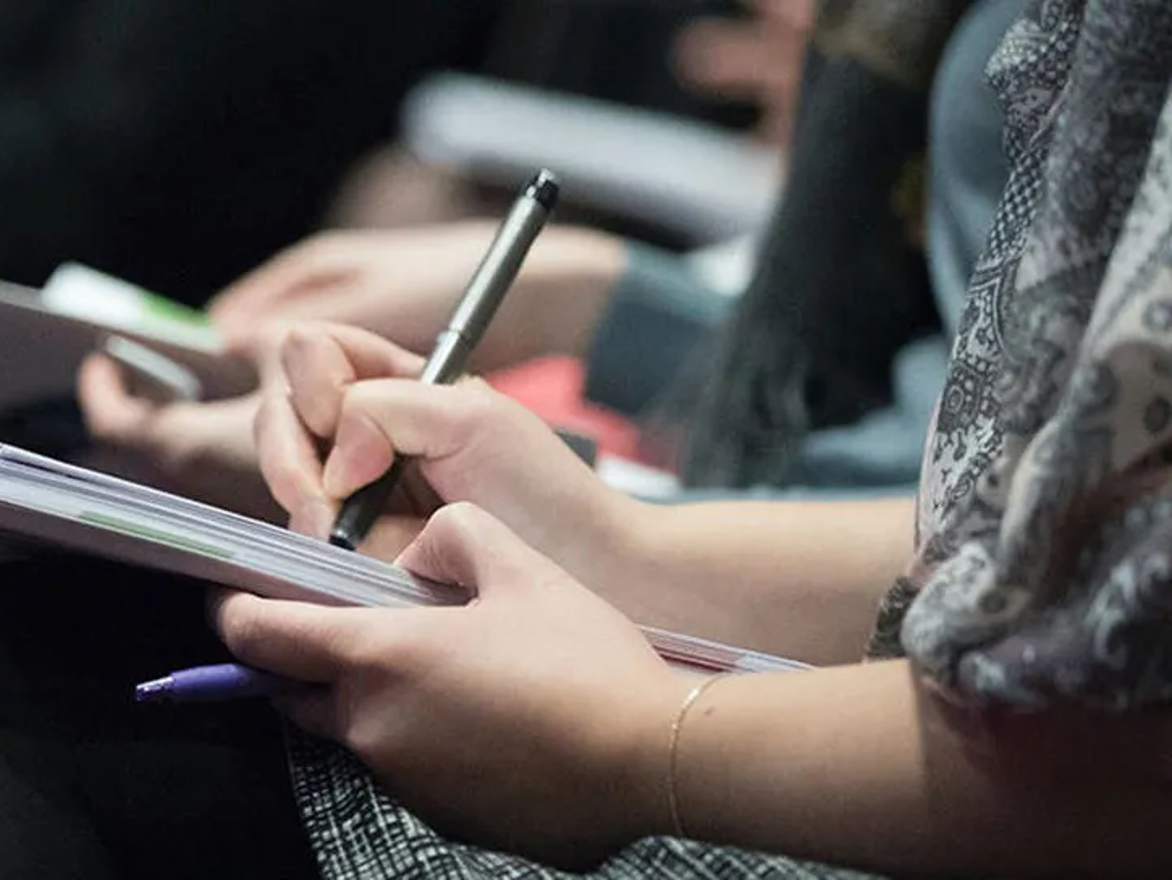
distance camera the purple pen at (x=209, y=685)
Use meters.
Somewhere near 0.814 meters.
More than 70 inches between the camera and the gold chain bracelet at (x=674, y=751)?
No
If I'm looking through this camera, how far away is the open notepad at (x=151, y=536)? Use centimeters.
Looks like 79.5 centimeters.
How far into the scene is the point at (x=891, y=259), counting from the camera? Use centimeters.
Approximately 119.7 centimeters.
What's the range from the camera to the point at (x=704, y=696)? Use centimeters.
The camera is 77.5 centimeters from the point at (x=704, y=696).
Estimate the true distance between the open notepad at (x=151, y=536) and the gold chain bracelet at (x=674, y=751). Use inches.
Somewhere around 6.0 inches.
